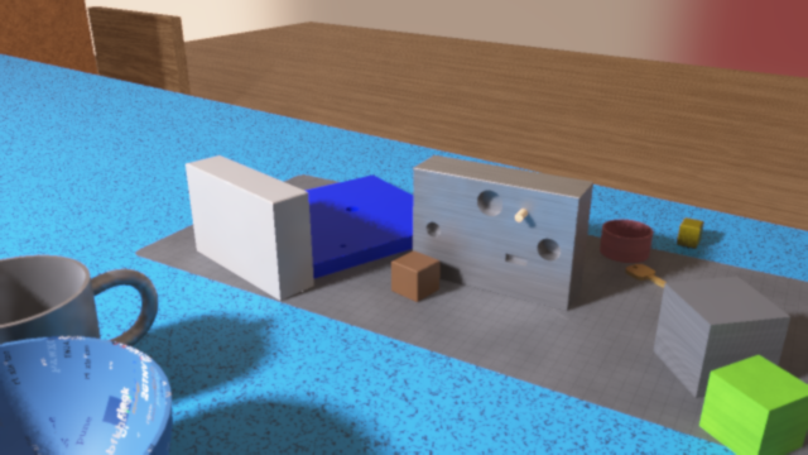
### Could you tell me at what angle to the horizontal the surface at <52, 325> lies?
90 degrees

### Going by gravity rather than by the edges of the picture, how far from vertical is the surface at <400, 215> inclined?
90 degrees

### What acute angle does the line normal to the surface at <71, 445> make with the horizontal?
39 degrees

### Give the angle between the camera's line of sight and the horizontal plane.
24 degrees

